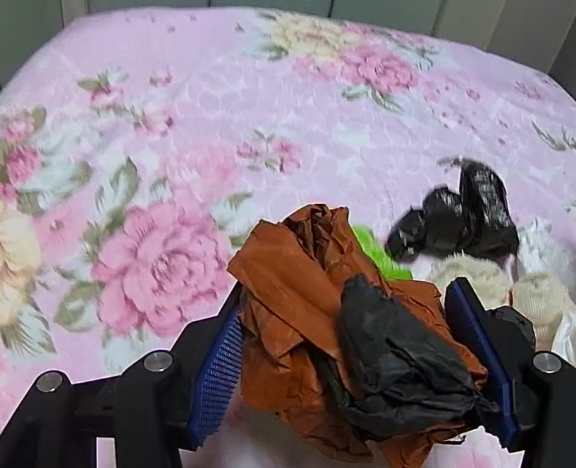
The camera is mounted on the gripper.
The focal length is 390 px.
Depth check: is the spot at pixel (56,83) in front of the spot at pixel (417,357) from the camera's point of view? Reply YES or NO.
NO

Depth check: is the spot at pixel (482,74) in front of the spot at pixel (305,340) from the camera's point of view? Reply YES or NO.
NO

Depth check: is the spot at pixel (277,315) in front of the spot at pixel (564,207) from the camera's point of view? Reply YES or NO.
YES

